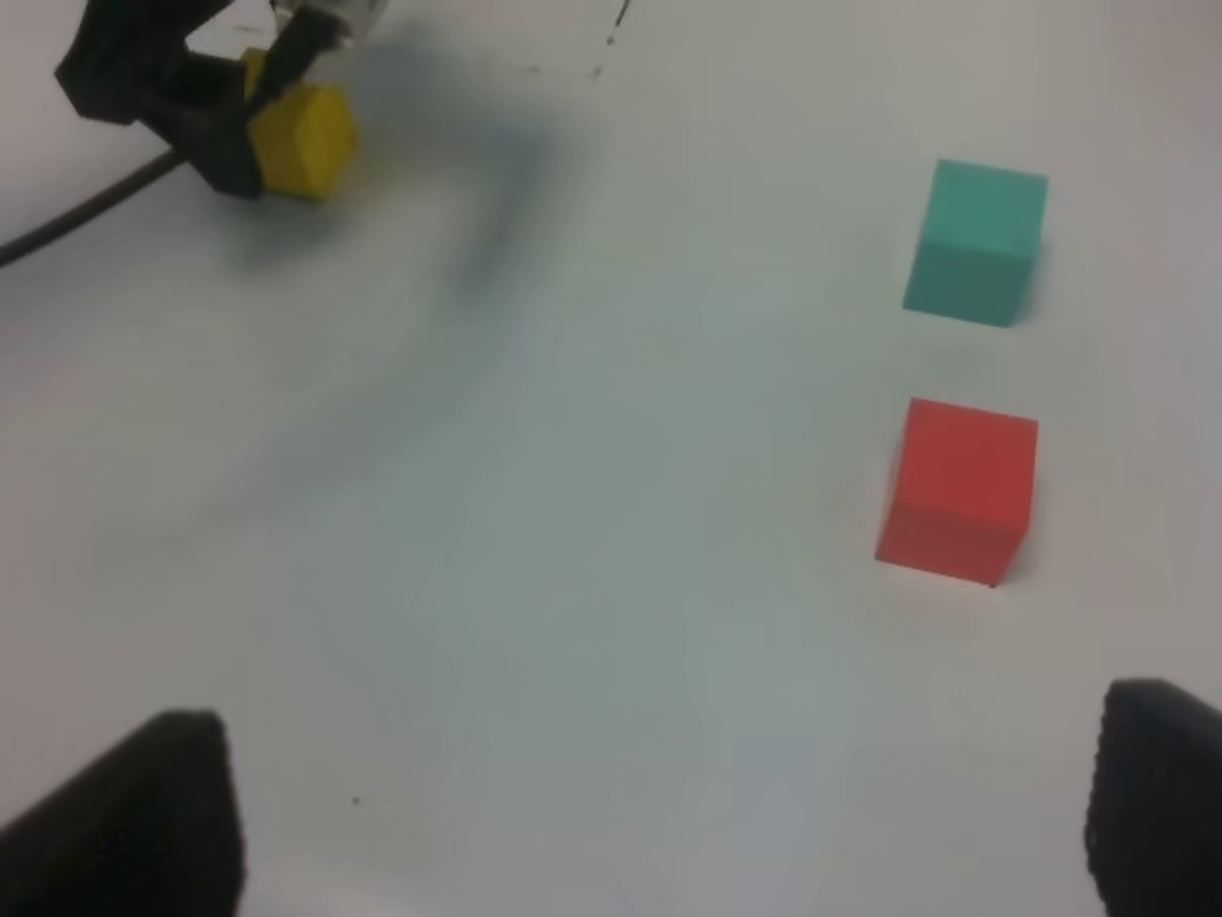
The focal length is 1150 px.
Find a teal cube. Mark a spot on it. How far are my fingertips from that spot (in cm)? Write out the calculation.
Where the fingertips would meet: at (651, 761), depth ≈ 12.0 cm
Teal cube: at (978, 253), depth ≈ 40.6 cm
Forward = object depth - fingertip depth = 40.6 - 12.0 = 28.6 cm
Right of the fingertips ≈ 12.6 cm
Down from the fingertips ≈ -10.5 cm
Total distance = √(forward² + right² + down²) = √(28.6² + 12.6² + (-10.5)²) = 33.0 cm
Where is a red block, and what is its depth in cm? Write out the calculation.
Location: (961, 501)
Edges: (945, 573), (981, 411)
Apparent size = √((981 - 945)² + (573 - 411)²) = 166 px
Actual size ≈ 5.2 cm
Depth = focal length × actual size / apparent size = 1150 × 5.2 / 166 = 36.0 cm
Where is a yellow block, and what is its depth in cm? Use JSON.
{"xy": [302, 134], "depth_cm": 44.9}
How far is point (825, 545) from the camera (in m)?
0.377
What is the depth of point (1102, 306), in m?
0.433
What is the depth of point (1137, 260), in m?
0.446
